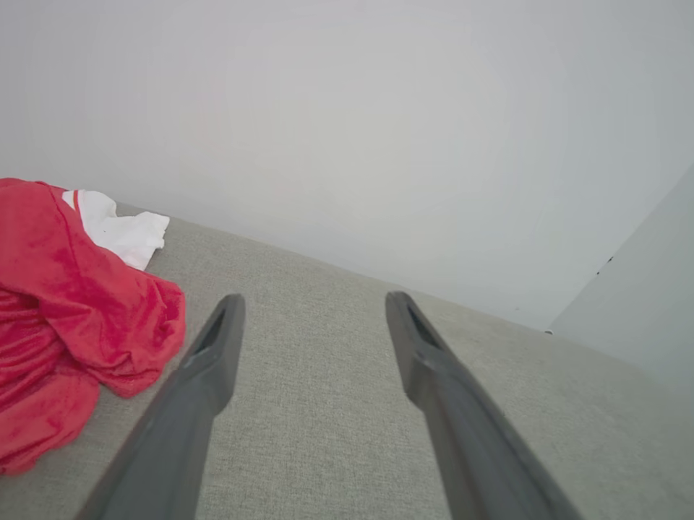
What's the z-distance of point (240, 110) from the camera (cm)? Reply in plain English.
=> The camera sees point (240, 110) at a depth of 52.0 cm.
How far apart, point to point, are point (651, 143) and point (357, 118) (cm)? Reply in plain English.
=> Measured in 3D, the distance from point (651, 143) to point (357, 118) is 51.7 cm.
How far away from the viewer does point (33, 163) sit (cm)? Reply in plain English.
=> Point (33, 163) appears at a camera distance of 52.3 cm.
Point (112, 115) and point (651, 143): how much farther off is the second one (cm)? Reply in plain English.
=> Relative to the camera, point (651, 143) is deeper than point (112, 115) by 12.9 cm.
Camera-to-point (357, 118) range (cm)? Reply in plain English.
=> The estimated depth of point (357, 118) from the camera is 54.6 cm.
